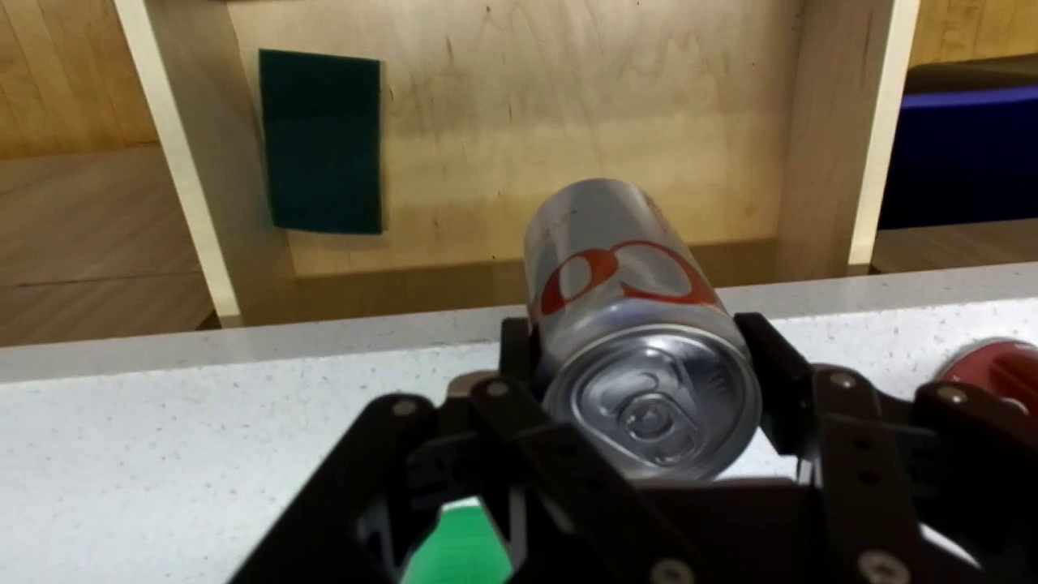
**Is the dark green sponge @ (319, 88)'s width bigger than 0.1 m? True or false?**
false

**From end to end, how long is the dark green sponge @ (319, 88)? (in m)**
0.110 m

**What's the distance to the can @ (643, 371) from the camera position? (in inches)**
5.7 in

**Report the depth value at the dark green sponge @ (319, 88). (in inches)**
14.4 in

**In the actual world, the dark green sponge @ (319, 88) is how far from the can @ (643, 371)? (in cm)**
30.8 cm

